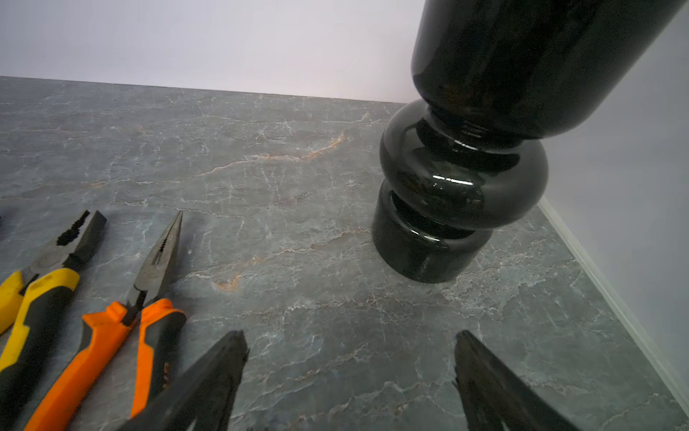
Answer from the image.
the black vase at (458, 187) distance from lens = 4.9 inches
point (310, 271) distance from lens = 7.7 inches
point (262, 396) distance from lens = 5.6 inches
